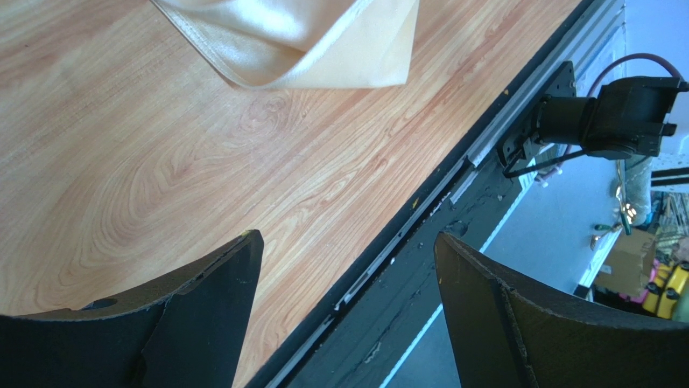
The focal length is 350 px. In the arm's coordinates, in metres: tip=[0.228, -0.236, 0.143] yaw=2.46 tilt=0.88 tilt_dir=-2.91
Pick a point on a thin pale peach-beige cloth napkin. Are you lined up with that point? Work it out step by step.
Thin pale peach-beige cloth napkin: at (278, 43)
Spot straight below the gripper: (239, 188)
Gap right in the image ≈ 0.033 m
Gap up in the image ≈ 0.103 m
Image right, in the arm's axes = (cos(yaw), sin(yaw)) = (cos(2.46), sin(2.46)) = (-0.777, 0.630)
Image up, in the arm's axes = (-sin(yaw), cos(yaw)) = (-0.630, -0.777)
Move = gap right · image right + gap up · image up = 0.033 · (-0.777, 0.630) + 0.103 · (-0.630, -0.777) = (-0.091, -0.059) m
New position = tip + move = (0.228, -0.236) + (-0.091, -0.059) = (0.137, -0.295) m
Distance to move = √((-0.091)² + (-0.059)²) = 0.108 m
Lined up (within 0.02 m)? 0.108 ≥ 0.02, so no
